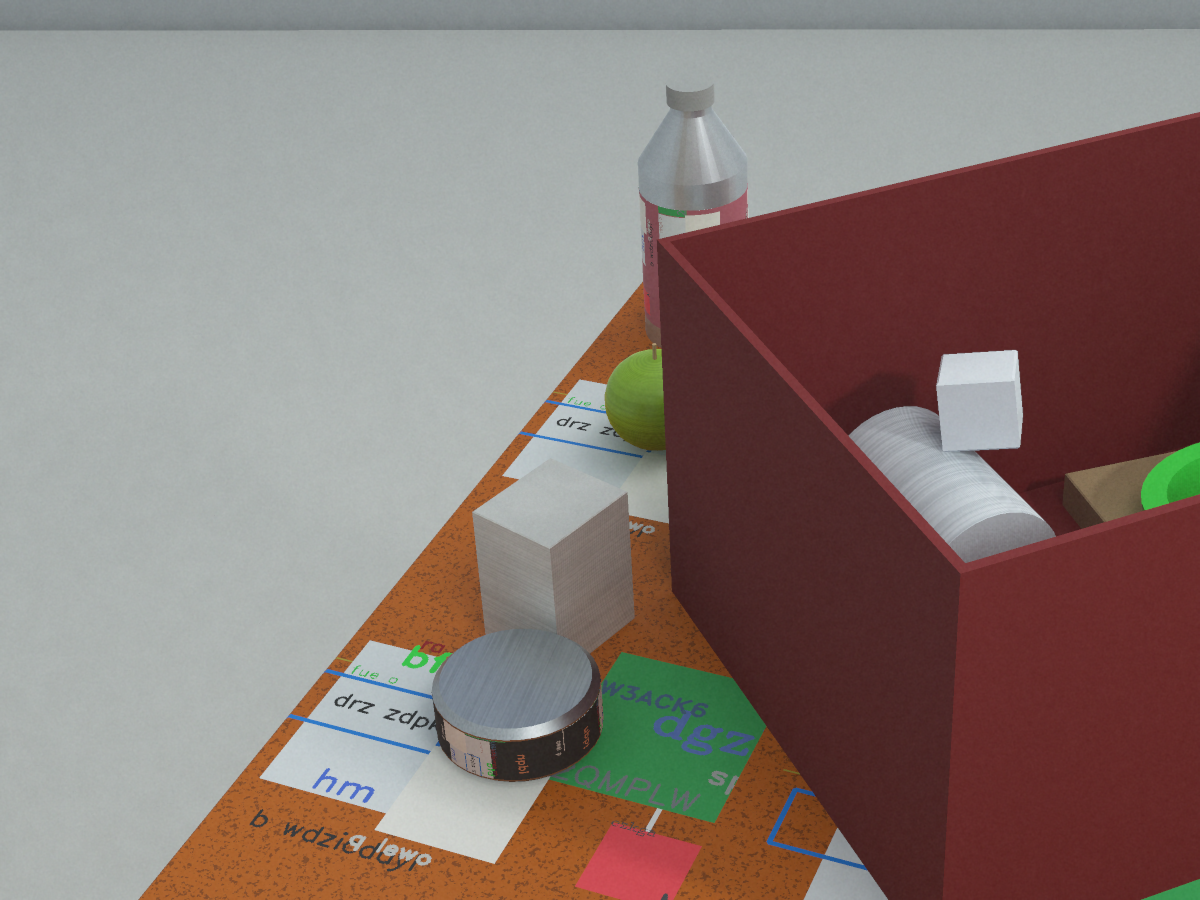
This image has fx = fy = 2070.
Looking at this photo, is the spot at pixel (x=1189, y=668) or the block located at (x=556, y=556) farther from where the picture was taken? My answer is the block located at (x=556, y=556).
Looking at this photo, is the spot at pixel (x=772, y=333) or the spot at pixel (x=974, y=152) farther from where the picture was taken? My answer is the spot at pixel (x=974, y=152).
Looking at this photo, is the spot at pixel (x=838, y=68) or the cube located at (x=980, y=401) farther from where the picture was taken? My answer is the spot at pixel (x=838, y=68).
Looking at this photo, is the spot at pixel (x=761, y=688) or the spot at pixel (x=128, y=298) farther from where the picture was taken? My answer is the spot at pixel (x=128, y=298).
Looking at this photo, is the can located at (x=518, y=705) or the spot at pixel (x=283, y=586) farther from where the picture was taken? My answer is the spot at pixel (x=283, y=586).
